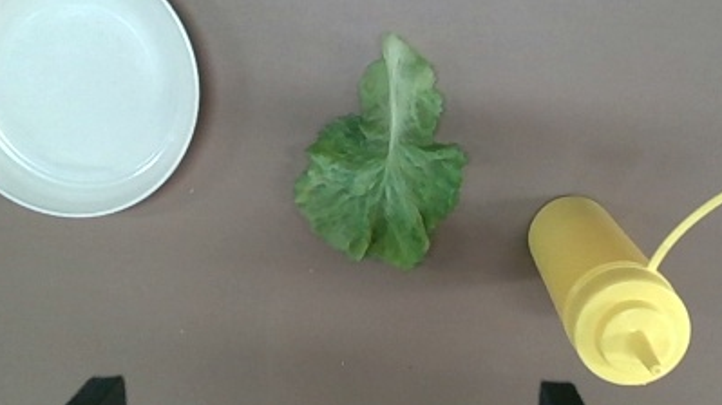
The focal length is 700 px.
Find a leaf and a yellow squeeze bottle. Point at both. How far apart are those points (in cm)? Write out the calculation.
Leaf: pixel (375, 190), depth: about 51.8 cm
Yellow squeeze bottle: pixel (625, 317), depth: about 36.2 cm
Difference in the image plane: about 14.3 cm
Depth difference = 51.8 - 36.2 = 15.6 cm
Total distance = sqrt(difference in the image plane^2 + depth difference^2) = sqrt(14.3^2 + 15.6^2) = 21.2 cm
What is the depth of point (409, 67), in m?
0.493
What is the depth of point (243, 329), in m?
0.562
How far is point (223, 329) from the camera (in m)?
0.563
